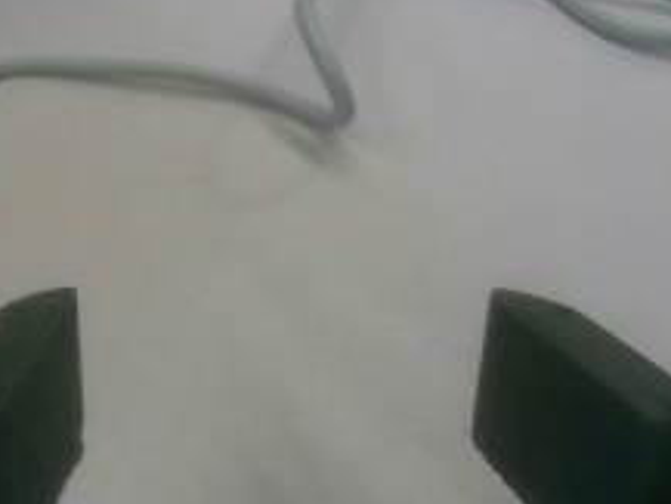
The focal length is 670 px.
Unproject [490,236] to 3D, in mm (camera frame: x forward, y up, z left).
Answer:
(224, 5, -47)

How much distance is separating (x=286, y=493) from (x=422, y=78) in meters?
0.177

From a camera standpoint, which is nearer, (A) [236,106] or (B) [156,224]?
(B) [156,224]

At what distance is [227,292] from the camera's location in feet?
0.664

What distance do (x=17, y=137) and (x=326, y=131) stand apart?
4.68 inches

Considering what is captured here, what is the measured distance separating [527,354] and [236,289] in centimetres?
12.2

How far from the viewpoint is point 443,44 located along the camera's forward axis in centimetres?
29.4

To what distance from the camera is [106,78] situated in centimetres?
27.3

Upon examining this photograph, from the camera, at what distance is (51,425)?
8.1cm

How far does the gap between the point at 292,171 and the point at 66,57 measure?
0.393ft

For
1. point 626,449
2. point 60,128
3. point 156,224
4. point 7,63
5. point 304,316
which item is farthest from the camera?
point 7,63

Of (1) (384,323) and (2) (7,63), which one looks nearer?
(1) (384,323)

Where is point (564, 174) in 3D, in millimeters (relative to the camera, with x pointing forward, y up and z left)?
(244, 26, -75)

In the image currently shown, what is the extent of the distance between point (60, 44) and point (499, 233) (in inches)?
8.08

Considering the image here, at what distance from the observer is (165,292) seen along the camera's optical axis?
201mm

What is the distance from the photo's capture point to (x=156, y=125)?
0.254 m

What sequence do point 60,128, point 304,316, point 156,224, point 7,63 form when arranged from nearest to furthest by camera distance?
point 304,316
point 156,224
point 60,128
point 7,63

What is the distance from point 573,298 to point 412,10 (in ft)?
0.525

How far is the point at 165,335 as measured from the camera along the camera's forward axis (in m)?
0.191

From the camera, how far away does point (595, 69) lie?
284 millimetres

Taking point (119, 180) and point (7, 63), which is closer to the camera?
point (119, 180)

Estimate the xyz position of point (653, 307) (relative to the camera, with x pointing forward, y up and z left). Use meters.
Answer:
(0.210, -0.016, -0.090)

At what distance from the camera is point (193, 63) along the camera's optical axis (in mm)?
282
